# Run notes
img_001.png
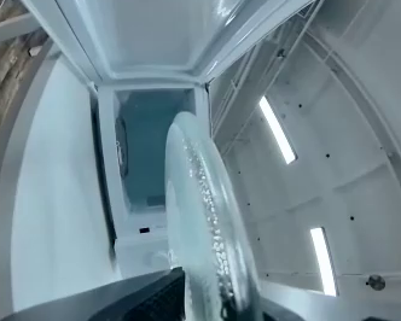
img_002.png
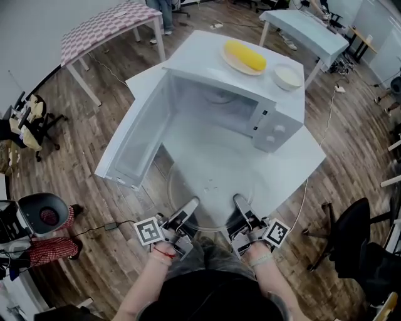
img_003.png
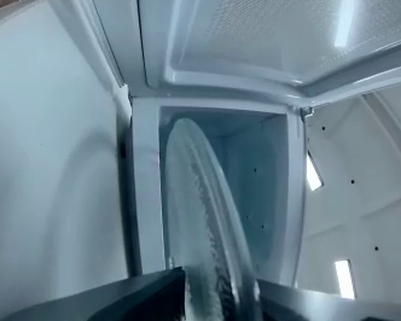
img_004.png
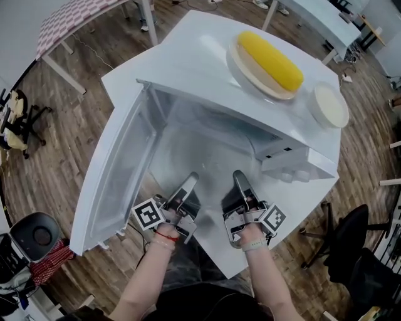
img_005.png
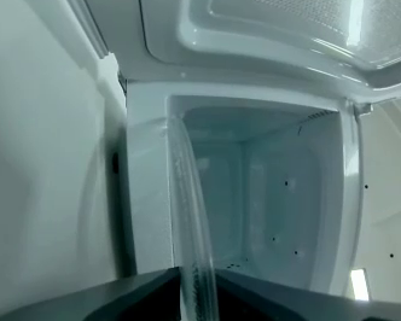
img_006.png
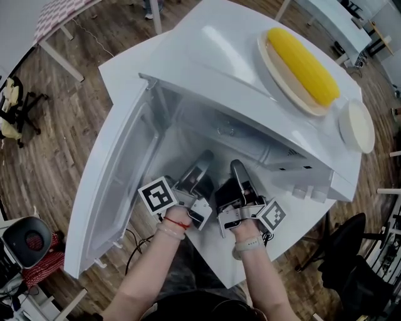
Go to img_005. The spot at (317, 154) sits 0.6 feet from the camera.
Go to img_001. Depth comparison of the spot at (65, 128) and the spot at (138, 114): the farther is the spot at (138, 114).
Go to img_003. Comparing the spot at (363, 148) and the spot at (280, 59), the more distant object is the spot at (363, 148).
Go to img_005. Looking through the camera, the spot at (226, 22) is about 0.3 feet away.
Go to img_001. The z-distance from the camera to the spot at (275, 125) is 8.8 feet.
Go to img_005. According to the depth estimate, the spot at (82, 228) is 0.3 feet from the camera.
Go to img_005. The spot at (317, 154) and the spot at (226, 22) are 0.6 feet apart.
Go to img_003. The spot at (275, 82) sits 0.6 feet from the camera.
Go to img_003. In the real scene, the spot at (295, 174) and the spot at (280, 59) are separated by 0.5 feet, point to point.
